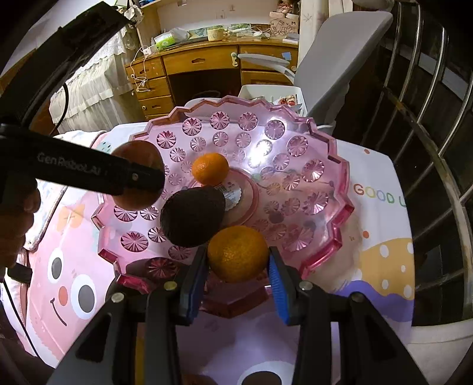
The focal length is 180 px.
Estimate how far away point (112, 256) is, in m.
0.123
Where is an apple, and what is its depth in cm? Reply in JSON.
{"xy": [140, 154], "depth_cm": 13.7}
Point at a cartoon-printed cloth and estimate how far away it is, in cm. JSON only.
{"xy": [381, 261], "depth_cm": 16.4}
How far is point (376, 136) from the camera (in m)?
0.463
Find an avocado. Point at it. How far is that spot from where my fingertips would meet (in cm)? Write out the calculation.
Where the fingertips would meet: pixel (239, 253), depth ≈ 12.9 cm
Avocado: pixel (192, 216), depth ≈ 14.8 cm
Forward = object depth - fingertip depth = 14.8 - 12.9 = 1.9 cm
Right of the fingertips ≈ -3.9 cm
Down from the fingertips ≈ -2.6 cm
Total distance = √(forward² + right² + down²) = √(1.9² + (-3.9)² + (-2.6)²) = 5.1 cm
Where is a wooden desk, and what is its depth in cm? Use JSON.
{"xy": [206, 62], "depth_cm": 79.1}
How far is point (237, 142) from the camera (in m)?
0.252
